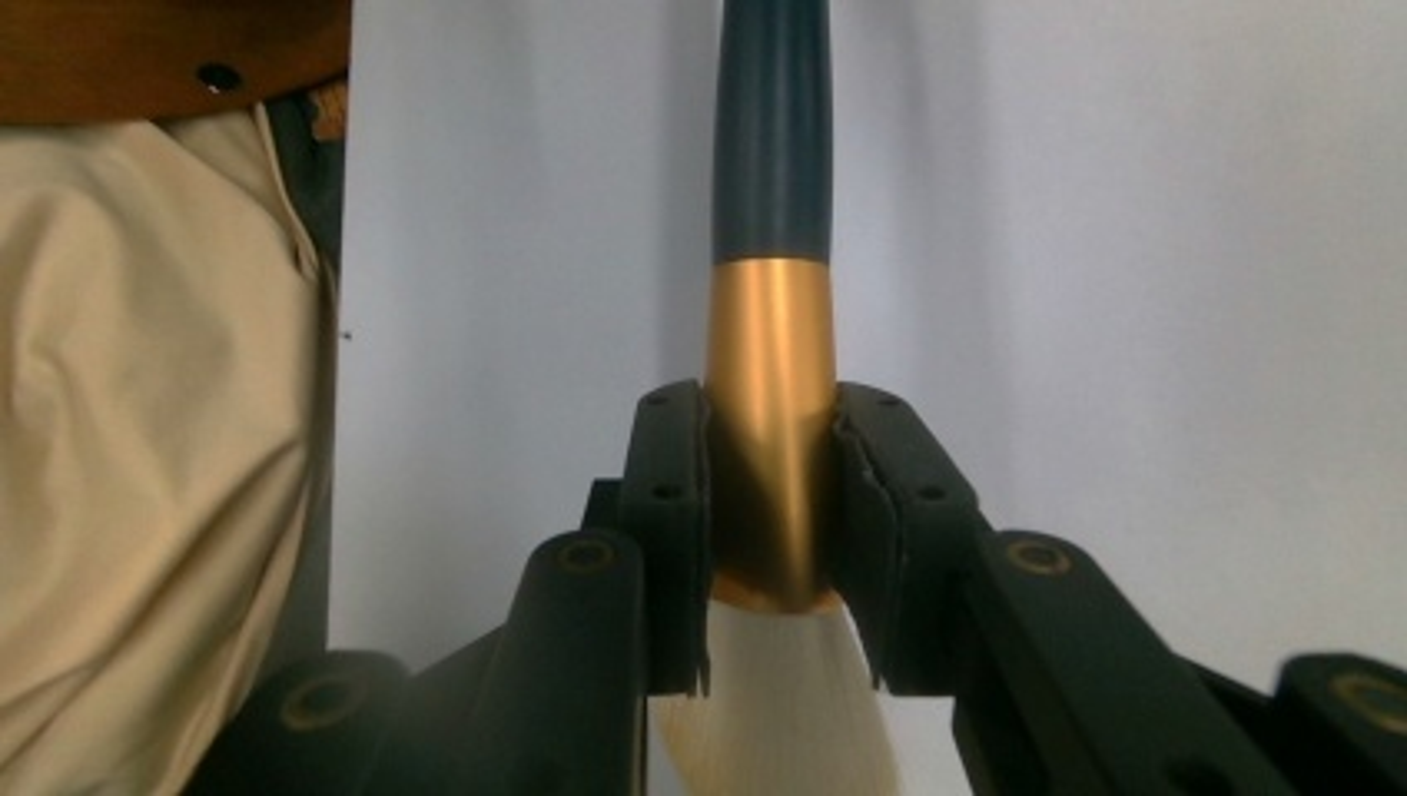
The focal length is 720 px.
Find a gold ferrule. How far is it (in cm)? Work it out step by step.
Position in the image: (768, 379)
Edge pixels: (768, 259), (773, 611)
Size in the image = √((773 − 768)² + (611 − 259)²) = 352 px
Real size ≈ 3.9 cm
Depth = focal length × real size / size in the image = 720 × 3.9 / 352 = 8.0 cm
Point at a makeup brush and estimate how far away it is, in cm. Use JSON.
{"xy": [778, 734], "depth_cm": 7.7}
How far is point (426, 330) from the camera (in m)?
0.171
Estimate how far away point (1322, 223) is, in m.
0.155
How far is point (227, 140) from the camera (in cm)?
27.4
